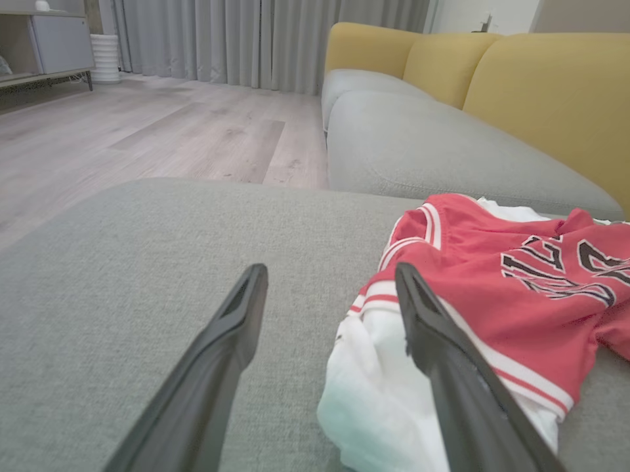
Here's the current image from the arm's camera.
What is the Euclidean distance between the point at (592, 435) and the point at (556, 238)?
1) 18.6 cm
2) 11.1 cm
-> 1
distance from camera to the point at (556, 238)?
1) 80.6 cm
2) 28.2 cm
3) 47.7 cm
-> 2
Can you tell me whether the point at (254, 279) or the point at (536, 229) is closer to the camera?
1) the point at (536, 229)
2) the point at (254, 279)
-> 2
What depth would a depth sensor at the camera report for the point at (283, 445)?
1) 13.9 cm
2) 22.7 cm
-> 1
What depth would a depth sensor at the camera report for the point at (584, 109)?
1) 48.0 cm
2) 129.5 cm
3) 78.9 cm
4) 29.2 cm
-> 3
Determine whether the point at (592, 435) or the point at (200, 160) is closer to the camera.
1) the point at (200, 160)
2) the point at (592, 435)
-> 2
